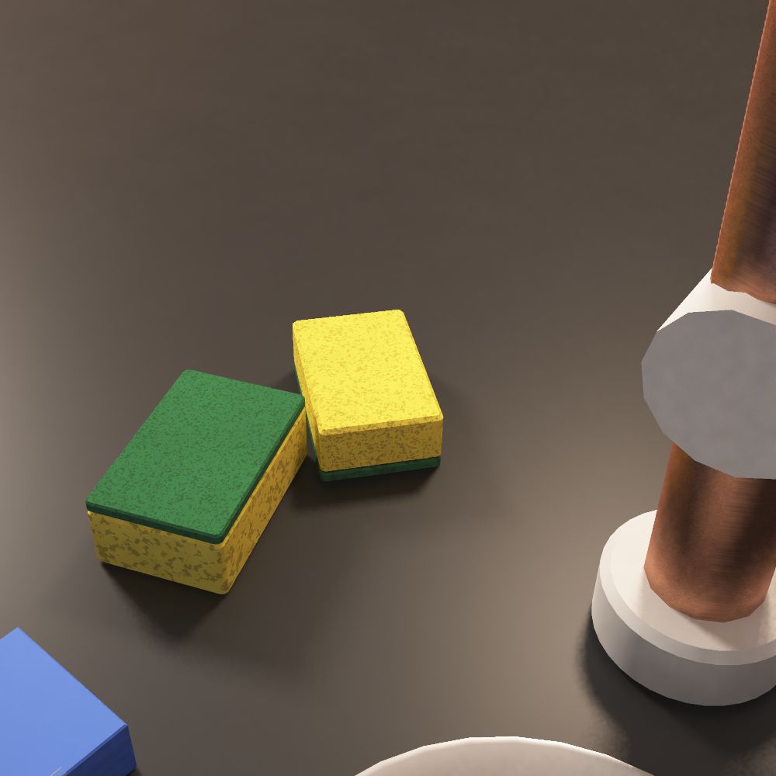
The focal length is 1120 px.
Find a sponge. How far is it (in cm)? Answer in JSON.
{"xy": [366, 396], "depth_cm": 56.7}
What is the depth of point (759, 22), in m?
1.057
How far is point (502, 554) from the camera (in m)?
0.531
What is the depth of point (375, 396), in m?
0.567
